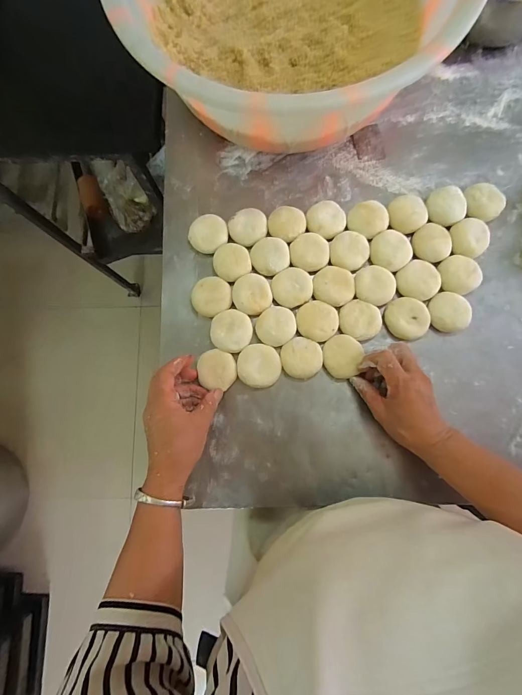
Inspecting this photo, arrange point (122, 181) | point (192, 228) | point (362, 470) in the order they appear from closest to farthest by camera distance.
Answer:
point (362, 470), point (192, 228), point (122, 181)

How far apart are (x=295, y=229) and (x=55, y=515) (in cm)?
162.3

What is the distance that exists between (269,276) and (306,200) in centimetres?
14.1

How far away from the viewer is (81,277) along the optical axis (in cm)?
162.9

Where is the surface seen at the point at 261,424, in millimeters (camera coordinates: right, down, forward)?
(1, 108, 448)

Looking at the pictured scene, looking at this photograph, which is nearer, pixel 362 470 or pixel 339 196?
pixel 362 470

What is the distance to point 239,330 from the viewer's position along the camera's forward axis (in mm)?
447

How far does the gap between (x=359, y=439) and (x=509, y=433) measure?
202 mm

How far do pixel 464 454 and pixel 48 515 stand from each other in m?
1.66

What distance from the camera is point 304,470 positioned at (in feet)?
1.44

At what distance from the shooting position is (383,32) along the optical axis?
19.08 inches

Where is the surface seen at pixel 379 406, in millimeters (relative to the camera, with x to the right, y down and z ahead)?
(151, 76, 408)

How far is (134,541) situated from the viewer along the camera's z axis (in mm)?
335

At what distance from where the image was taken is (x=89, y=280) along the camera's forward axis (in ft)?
5.45

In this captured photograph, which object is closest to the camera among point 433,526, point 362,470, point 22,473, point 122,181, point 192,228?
point 433,526

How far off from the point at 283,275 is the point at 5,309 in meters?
1.48

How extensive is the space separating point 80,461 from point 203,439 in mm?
1487

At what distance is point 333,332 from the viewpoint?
451 mm

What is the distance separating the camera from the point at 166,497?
0.36 metres

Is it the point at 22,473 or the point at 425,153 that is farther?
the point at 22,473

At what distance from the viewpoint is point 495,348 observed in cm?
44.3

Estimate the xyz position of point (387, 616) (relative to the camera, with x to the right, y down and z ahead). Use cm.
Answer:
(7.9, 16.7, 19.7)
